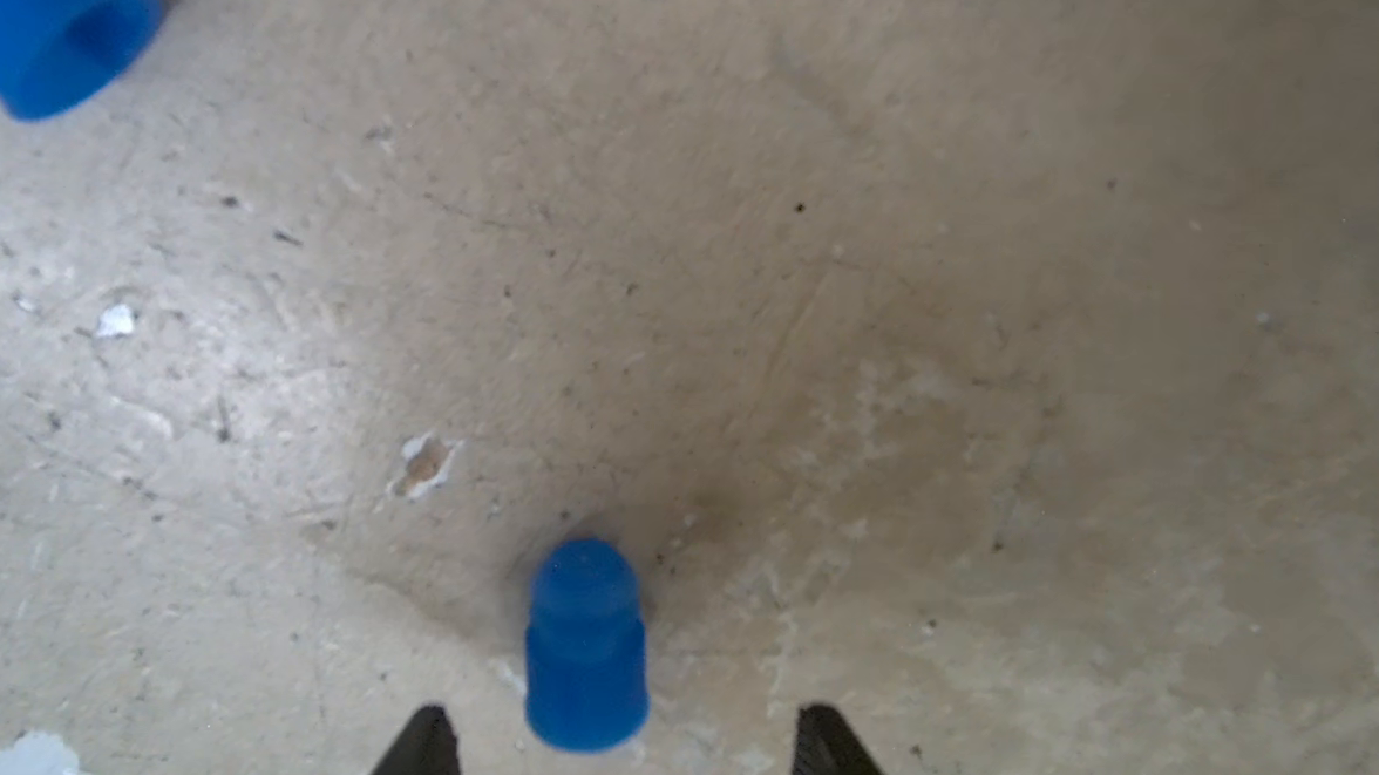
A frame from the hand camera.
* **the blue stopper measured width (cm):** 1.5
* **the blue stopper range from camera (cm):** 9.7
